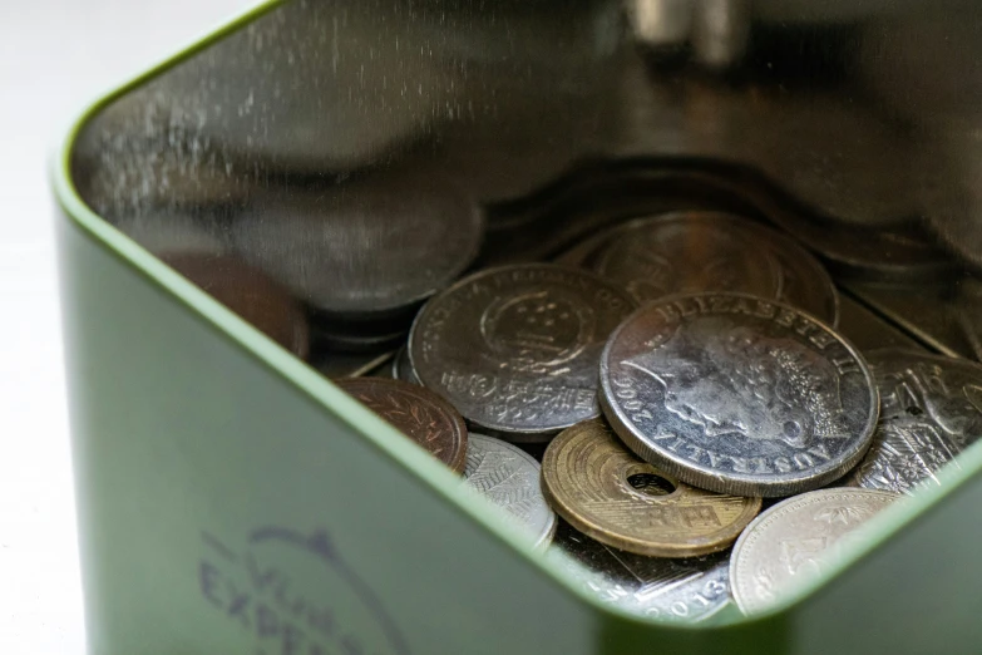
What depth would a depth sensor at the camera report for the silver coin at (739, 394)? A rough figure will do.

246 mm

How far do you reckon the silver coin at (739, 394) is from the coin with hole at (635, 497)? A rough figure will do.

19 mm

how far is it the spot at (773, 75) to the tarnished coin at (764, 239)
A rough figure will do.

19 mm

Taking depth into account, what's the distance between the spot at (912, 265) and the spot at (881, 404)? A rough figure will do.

19 mm

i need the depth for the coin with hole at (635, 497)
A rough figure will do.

234 mm

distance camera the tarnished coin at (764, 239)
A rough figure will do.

269 mm

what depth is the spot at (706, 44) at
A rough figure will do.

264 mm

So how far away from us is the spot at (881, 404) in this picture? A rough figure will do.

248 mm

